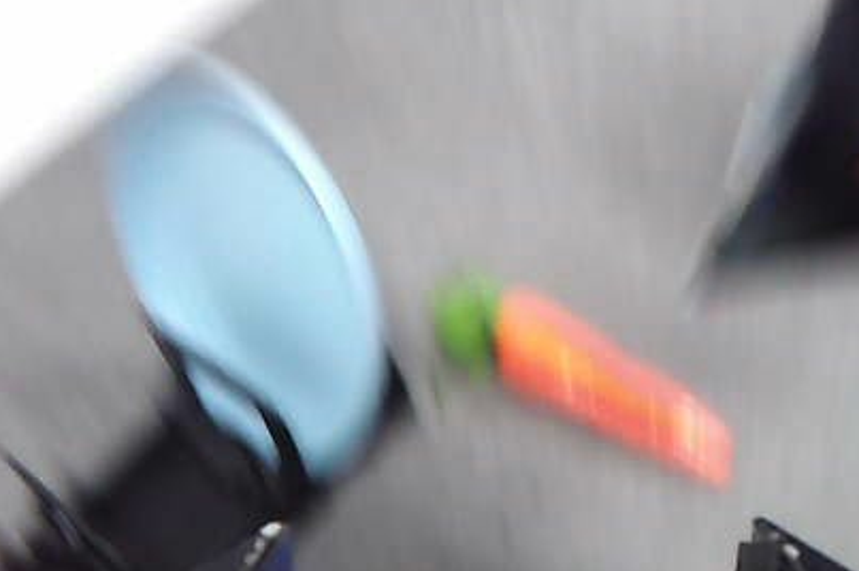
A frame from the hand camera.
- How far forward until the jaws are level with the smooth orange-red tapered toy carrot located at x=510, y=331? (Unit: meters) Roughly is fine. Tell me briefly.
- 0.38 meters or so.
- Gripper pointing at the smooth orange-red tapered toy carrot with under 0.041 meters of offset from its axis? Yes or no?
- no
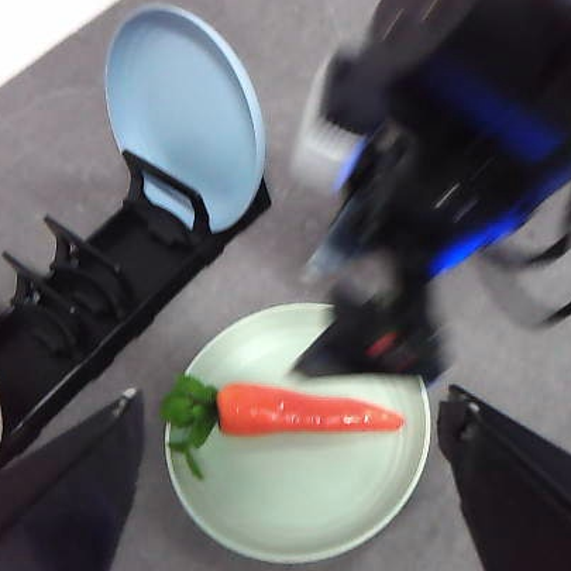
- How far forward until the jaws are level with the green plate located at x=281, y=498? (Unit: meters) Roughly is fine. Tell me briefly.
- 0.27 meters or so.
